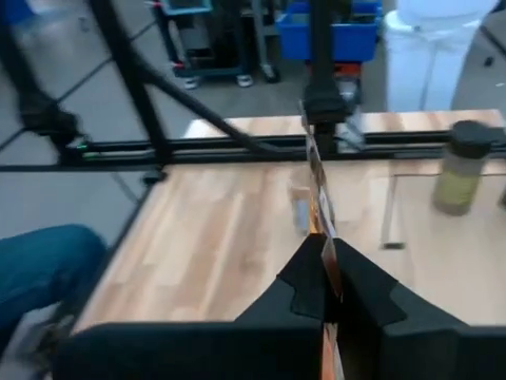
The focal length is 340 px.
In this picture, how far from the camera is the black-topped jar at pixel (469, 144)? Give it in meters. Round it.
Around 0.34 m.

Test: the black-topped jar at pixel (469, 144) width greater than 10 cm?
Nope.

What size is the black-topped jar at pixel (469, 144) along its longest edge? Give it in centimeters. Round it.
Estimated 11 cm.

